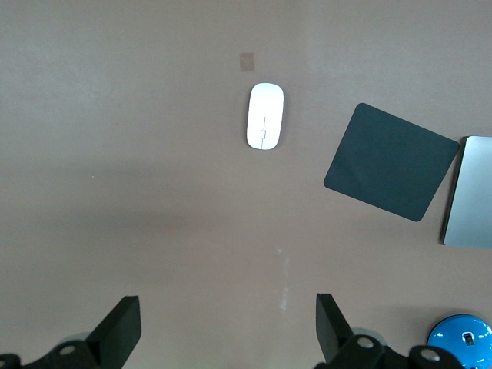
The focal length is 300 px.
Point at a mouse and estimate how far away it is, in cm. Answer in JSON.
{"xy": [265, 116], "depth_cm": 50.7}
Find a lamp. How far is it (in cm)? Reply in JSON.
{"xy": [462, 339], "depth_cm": 59.7}
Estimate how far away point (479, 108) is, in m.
0.522
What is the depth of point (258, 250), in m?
0.579
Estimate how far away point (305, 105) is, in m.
0.521
